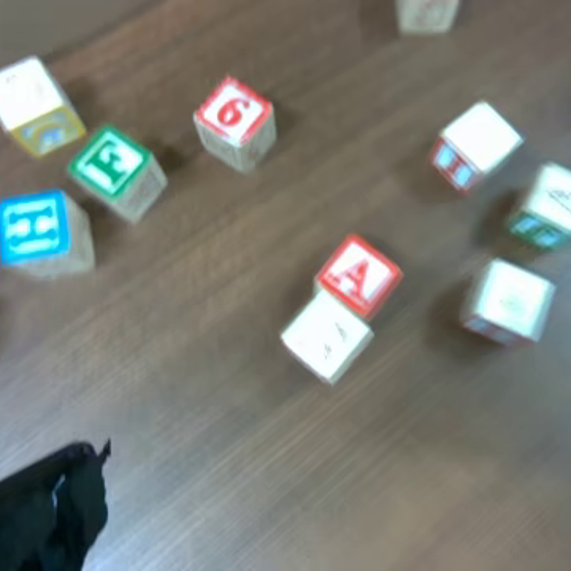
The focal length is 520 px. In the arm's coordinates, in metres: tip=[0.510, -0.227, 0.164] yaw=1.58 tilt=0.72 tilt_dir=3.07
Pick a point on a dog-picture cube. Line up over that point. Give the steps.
Dog-picture cube: pixel (45, 235)
Where the gripper would land: (331, 440)
Offset right in the picture ≈ -0.134 m
Offset up in the picture ≈ 0.089 m
Picture right, in the arm's axes = (cos(yaw), sin(yaw)) = (cos(1.58), sin(1.58)) = (-0.009, 1.000)
Picture up, in the arm's axes = (-sin(yaw), cos(yaw)) = (-1.000, -0.009)
Move = offset right × picture right + offset up × picture up = -0.134 × (-0.009, 1.000) + 0.089 × (-1.000, -0.009) = (-0.088, -0.135) m
Goal = tip + move = (0.510, -0.227) + (-0.088, -0.135) = (0.422, -0.362) m
Distance to move = √((-0.088)² + (-0.135)²) = 0.161 m
Already lined up (within 0.02 m)? 0.161 ≥ 0.02, so no
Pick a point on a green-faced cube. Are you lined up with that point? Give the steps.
Green-faced cube: pixel (552, 216)
Where the gripper would land: (331, 440)
Offset right in the picture ≈ 0.107 m
Offset up in the picture ≈ 0.110 m
Picture right, in the arm's axes = (cos(yaw), sin(yaw)) = (cos(1.58), sin(1.58)) = (-0.009, 1.000)
Picture up, in the arm's axes = (-sin(yaw), cos(yaw)) = (-1.000, -0.009)
Move = offset right × picture right + offset up × picture up = 0.107 × (-0.009, 1.000) + 0.110 × (-1.000, -0.009) = (-0.111, 0.106) m
Goal = tip + move = (0.510, -0.227) + (-0.111, 0.106) = (0.399, -0.121) m
Distance to move = √((-0.111)² + 0.106²) = 0.153 m
Lined up (within 0.02 m)? 0.153 ≥ 0.02, so no
